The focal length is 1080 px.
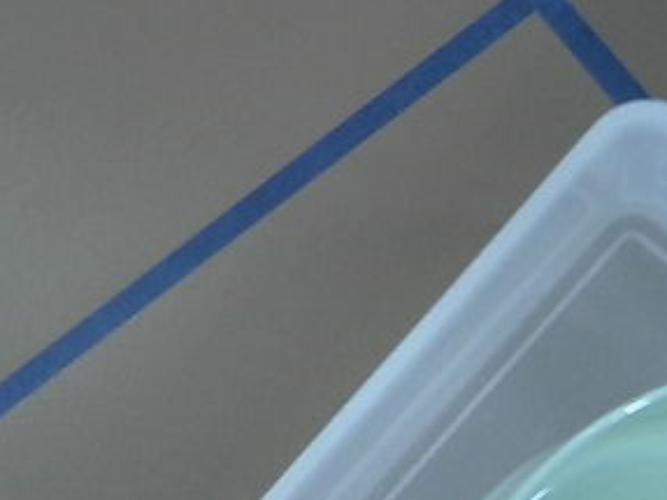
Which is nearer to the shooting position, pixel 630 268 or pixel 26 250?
pixel 630 268

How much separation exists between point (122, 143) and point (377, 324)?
0.367 feet

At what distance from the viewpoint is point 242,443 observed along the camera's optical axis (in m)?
0.360

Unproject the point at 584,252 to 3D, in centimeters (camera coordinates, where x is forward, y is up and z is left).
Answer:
(34.0, -0.1, -7.9)

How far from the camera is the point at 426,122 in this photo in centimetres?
35.8

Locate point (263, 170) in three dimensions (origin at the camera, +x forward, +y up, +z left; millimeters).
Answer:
(369, 27, 24)

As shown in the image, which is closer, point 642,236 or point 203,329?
point 642,236

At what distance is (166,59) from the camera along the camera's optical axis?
38.1cm

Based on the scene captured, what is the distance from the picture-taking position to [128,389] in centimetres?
37.1

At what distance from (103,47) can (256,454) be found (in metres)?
0.154

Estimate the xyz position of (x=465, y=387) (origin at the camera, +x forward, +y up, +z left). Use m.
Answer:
(0.344, -0.043, -0.042)

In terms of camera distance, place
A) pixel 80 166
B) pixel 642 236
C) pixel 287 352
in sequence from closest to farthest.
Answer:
pixel 642 236, pixel 287 352, pixel 80 166

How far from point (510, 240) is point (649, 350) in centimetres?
11.8

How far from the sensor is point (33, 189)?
0.387 m

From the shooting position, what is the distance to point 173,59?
38.0 cm

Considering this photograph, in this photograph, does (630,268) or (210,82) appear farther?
(210,82)

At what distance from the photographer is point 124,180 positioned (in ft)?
1.245

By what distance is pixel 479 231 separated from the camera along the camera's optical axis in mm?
351

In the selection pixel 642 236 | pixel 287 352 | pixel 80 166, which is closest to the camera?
pixel 642 236

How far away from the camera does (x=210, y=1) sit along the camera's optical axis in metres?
0.379

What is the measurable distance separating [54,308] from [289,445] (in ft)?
0.319

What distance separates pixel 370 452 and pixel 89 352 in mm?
104

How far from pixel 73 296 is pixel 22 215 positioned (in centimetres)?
3.6
